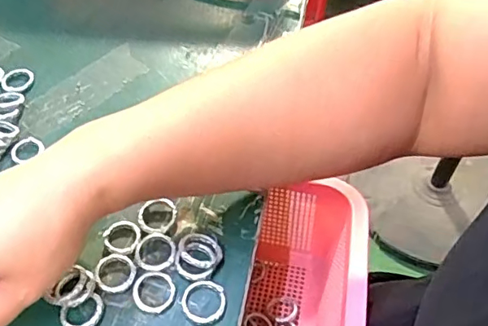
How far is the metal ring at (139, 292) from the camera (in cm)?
28.8
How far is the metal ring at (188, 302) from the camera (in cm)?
28.3
